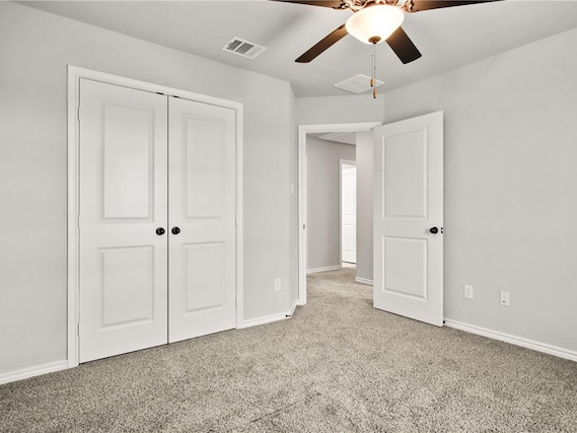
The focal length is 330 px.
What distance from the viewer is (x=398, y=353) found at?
8.26 feet

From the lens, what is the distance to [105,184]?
97.7 inches

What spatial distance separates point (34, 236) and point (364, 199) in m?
4.12

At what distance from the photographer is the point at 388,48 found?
2699 millimetres

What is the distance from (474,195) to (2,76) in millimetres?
3673

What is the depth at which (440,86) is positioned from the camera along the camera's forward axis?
10.6 ft

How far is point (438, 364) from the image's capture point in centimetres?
232

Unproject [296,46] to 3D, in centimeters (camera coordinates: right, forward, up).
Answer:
(7, 268, 137)

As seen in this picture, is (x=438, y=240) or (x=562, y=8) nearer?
(x=562, y=8)

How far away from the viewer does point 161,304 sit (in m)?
2.72

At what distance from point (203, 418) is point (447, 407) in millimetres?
1306

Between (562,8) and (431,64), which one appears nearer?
(562,8)

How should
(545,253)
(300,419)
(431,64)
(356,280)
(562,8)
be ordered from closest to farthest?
(300,419) → (562,8) → (545,253) → (431,64) → (356,280)

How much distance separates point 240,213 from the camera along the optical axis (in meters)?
3.13

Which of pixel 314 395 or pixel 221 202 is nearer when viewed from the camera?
pixel 314 395

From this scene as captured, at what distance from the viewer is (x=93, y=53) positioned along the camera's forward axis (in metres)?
2.45

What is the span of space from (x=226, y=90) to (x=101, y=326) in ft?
7.19

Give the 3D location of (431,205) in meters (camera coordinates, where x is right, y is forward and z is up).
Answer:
(1.38, 3.20, 0.11)

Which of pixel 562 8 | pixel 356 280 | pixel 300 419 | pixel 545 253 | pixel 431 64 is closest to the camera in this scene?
pixel 300 419

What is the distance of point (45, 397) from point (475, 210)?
3.46m

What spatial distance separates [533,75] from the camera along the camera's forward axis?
8.54ft

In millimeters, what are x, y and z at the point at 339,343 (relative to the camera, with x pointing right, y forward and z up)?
(416, 2728, -1038)

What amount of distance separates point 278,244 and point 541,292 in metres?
2.26
